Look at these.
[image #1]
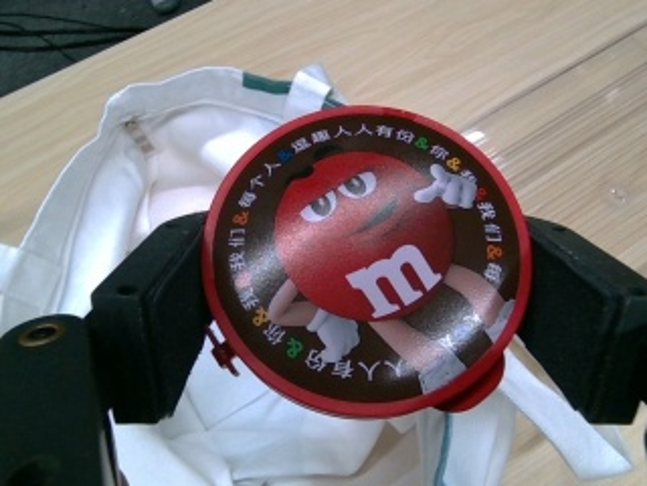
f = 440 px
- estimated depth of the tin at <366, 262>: 0.088 m
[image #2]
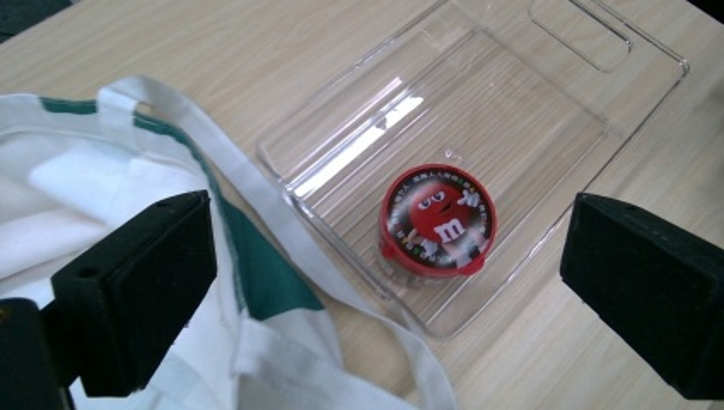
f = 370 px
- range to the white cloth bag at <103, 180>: 0.245 m
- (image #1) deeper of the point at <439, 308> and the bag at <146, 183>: the bag at <146, 183>
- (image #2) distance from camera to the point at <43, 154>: 0.249 m
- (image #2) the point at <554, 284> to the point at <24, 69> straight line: 0.478 m
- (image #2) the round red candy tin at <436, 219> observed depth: 0.202 m
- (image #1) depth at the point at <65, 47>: 1.299 m
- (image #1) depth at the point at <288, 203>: 0.092 m
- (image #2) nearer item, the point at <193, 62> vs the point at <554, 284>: the point at <554, 284>
